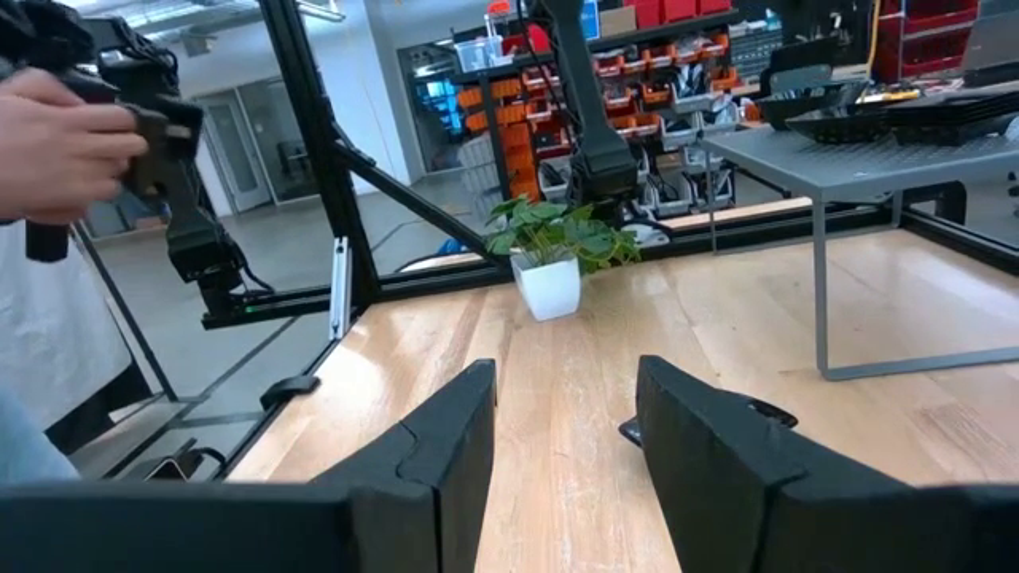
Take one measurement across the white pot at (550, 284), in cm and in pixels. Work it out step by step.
True size ≈ 6.6 cm
Edges: (519, 288), (580, 288)
Size in pixels = 580 − 519 = 61 px
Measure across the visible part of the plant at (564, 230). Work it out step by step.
True size ≈ 5.7 cm
Edges: (561, 260), (568, 208)
Size in pixels = √((568 − 561)² + (260 − 208)²) = 52 px
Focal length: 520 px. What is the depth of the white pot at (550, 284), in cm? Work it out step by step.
Distance = focal length × true size / size in pixels = 520 × 6.6 / 61 = 56.3 cm
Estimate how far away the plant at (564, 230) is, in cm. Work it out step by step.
Distance = focal length × true size / size in pixels = 520 × 5.7 / 52 = 57.0 cm
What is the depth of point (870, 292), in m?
0.494
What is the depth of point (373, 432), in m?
0.440
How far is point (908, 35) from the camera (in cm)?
321.6
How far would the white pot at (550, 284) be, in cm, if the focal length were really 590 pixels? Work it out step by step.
Distance = focal length × true size / size in pixels = 590 × 6.6 / 61 = 63.8 cm
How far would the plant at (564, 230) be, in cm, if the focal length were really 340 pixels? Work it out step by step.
Distance = focal length × true size / size in pixels = 340 × 5.7 / 52 = 37.3 cm
